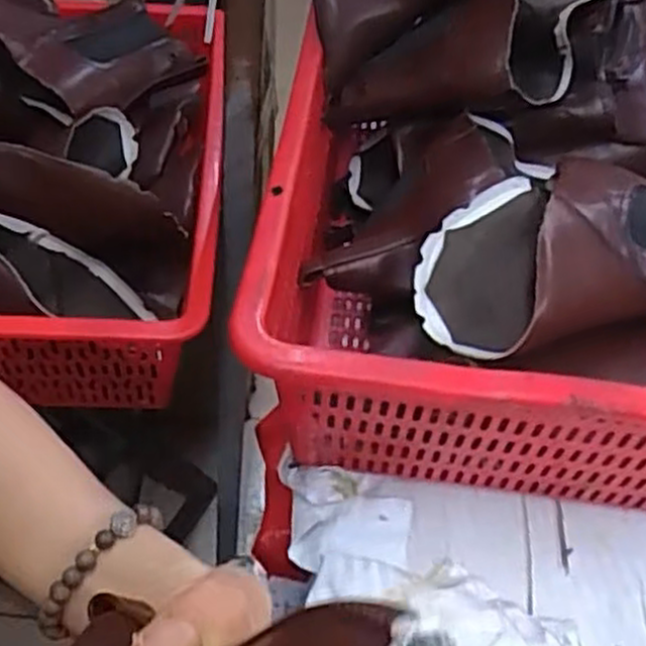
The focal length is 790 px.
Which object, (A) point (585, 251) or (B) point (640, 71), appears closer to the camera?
(A) point (585, 251)

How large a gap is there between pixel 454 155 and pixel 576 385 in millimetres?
217

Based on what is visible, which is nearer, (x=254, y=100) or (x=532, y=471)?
(x=532, y=471)

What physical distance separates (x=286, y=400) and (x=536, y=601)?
19.3 centimetres

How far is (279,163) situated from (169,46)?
1.006 ft

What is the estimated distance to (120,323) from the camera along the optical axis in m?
0.55

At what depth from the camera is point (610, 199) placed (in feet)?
1.69

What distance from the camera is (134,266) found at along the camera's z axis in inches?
26.07

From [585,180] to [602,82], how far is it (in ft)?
0.57

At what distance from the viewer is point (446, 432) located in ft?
1.52

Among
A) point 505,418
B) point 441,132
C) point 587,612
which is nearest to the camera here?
point 505,418

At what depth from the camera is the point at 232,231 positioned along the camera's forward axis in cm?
70.2

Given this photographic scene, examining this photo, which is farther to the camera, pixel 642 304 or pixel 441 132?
pixel 441 132

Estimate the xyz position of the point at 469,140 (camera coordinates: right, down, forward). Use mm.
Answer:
(104, -130, 563)

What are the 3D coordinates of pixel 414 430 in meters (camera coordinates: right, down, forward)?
(0.053, 0.062, 0.470)

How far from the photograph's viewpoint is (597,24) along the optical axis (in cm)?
62.5

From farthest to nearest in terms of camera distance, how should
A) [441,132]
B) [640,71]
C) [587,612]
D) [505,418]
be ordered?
1. [640,71]
2. [441,132]
3. [587,612]
4. [505,418]

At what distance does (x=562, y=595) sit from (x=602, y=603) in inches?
0.91

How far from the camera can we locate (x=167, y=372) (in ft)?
2.10

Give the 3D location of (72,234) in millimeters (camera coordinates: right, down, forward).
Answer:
(-204, -72, 636)

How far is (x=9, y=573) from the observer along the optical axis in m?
0.34

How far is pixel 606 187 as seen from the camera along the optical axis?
20.55 inches

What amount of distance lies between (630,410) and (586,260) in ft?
0.39
